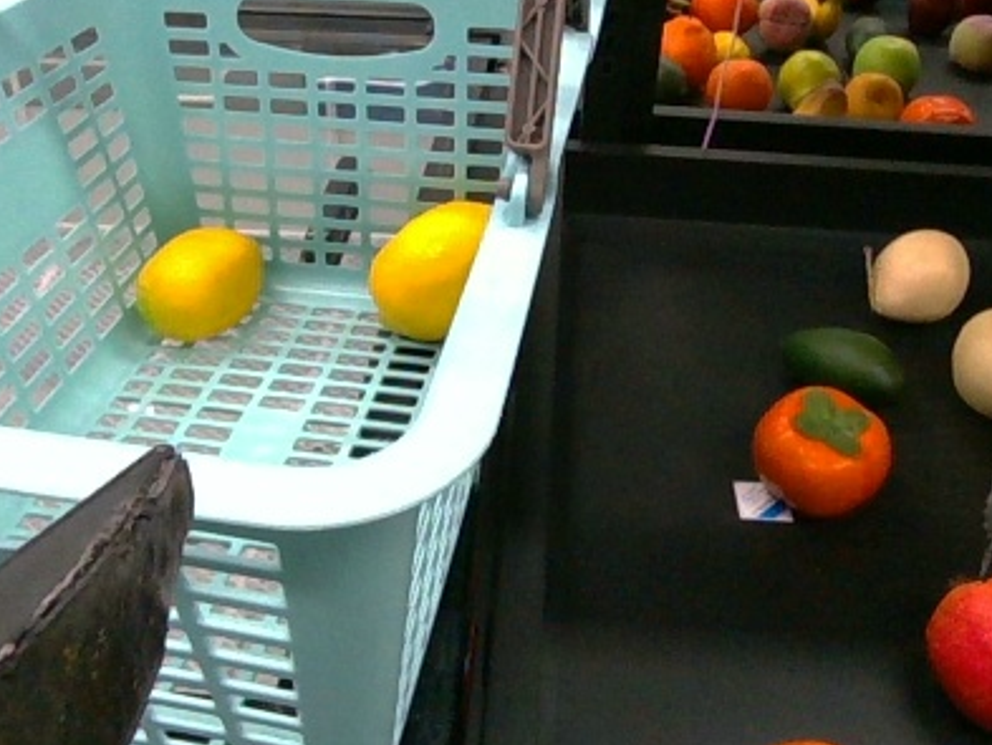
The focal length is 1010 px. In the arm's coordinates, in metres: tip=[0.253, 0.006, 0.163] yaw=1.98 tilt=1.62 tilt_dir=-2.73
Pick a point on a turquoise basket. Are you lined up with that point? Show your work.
Turquoise basket: at (339, 430)
Where the gripper would land, going straight down: below the picture
Error right in the picture ~ -0.078 m
Error up in the picture ~ 0.322 m
Picture right, in the arm's axes = (cos(yaw), sin(yaw)) = (cos(1.98), sin(1.98)) = (-0.398, 0.917)
Picture up, in the arm's axes = (-sin(yaw), cos(yaw)) = (-0.917, -0.398)
Move = error right * picture right + error up * picture up = -0.078 * (-0.398, 0.917) + 0.322 * (-0.917, -0.398) = (-0.264, -0.200) m
Goal = tip + move = (0.253, 0.006) + (-0.264, -0.200) = (-0.011, -0.194) m
Length of the move = sqrt((-0.264)**2 + (-0.200)**2) = 0.331 m
Lined up (within 0.02 m)? 0.331 >= 0.02, so no
